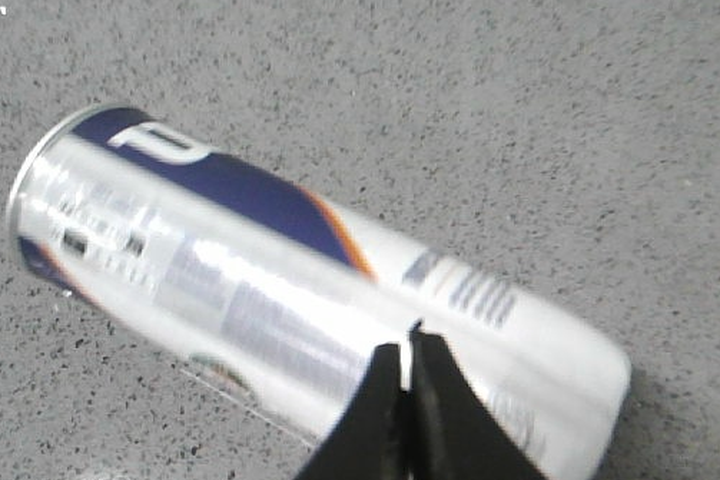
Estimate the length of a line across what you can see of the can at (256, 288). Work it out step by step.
Actual span ≈ 17.8 cm
Opposite edges: (18, 177), (604, 450)
Span in the image = √((604 - 18)² + (450 - 177)²) = 646 px
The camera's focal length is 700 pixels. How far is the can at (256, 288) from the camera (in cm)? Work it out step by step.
Depth = focal length × actual span / span in the image = 700 × 17.8 / 646 = 19.3 cm
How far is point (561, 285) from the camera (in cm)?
29.1
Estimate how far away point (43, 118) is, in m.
0.34
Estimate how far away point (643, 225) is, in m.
0.30
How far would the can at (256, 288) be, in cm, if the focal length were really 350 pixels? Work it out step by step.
Depth = focal length × actual span / span in the image = 350 × 17.8 / 646 = 9.6 cm
